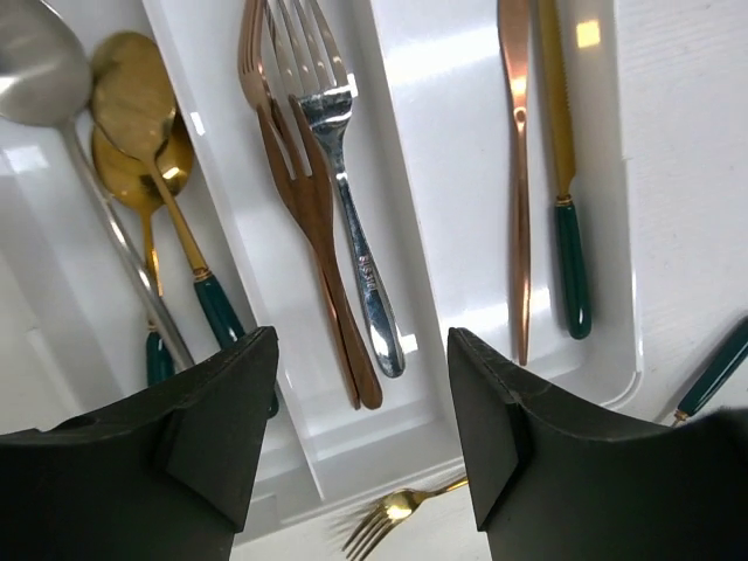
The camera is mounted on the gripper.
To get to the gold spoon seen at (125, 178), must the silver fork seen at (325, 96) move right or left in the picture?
Left
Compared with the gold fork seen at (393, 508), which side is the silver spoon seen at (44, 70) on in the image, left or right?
Left
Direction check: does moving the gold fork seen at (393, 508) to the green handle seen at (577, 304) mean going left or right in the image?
Right
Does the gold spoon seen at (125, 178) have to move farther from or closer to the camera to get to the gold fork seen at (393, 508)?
Farther
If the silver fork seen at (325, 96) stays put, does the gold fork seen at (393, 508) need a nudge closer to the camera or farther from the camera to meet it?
Closer
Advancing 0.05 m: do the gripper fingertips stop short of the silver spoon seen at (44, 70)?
Yes
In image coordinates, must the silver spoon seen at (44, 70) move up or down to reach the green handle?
Down
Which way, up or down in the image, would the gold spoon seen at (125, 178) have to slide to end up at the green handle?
Down
